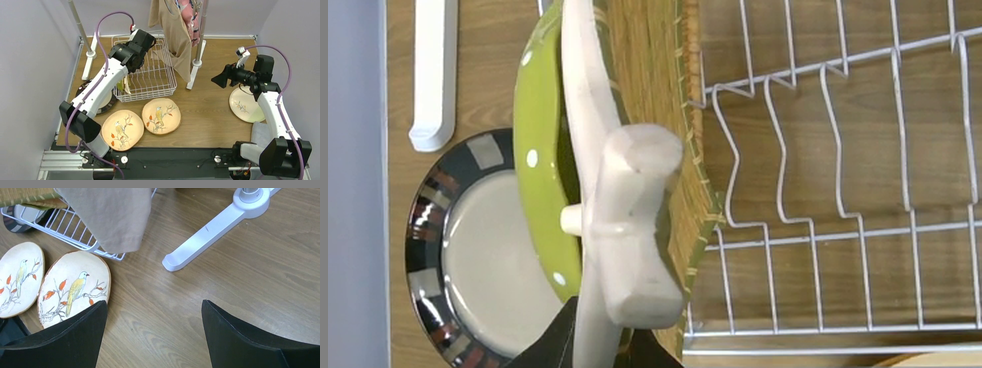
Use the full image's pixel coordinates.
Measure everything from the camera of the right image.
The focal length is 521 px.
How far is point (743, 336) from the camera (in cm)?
38.6
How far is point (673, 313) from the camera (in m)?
0.070
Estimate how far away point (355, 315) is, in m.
0.529
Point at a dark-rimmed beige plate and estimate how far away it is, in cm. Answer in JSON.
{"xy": [477, 273], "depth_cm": 45.7}
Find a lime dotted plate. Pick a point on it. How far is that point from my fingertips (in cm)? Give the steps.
Where the fingertips would meet: at (605, 310), depth: about 14.9 cm
Lime dotted plate: at (542, 148), depth: about 20.4 cm
Forward = object depth - fingertip depth = 20.4 - 14.9 = 5.5 cm
Right of the fingertips: about -2.7 cm
Down from the fingertips: about -5.7 cm
Total distance = sqrt(forward^2 + right^2 + down^2) = sqrt(5.5^2 + (-2.7)^2 + (-5.7)^2) = 8.4 cm
